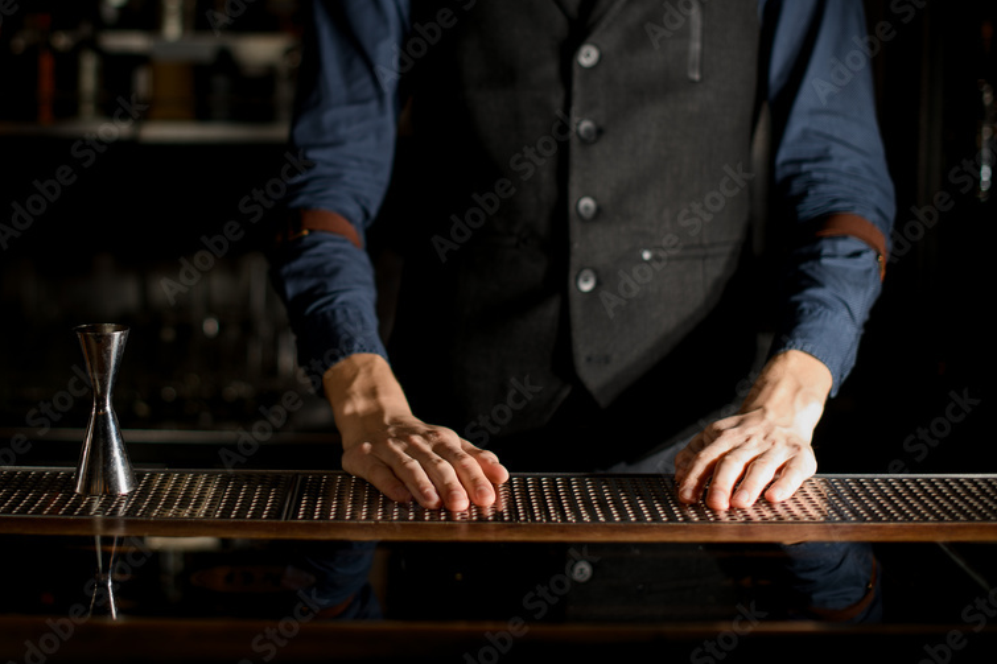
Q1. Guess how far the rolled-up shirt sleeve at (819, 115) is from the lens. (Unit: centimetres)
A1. 161.3

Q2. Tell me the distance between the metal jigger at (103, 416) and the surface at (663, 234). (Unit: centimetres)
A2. 55.5

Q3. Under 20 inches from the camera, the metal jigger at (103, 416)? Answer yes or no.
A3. no

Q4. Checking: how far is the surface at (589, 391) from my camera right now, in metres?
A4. 1.632

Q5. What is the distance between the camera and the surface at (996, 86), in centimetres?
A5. 200.8

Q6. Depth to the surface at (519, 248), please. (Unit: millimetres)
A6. 1648

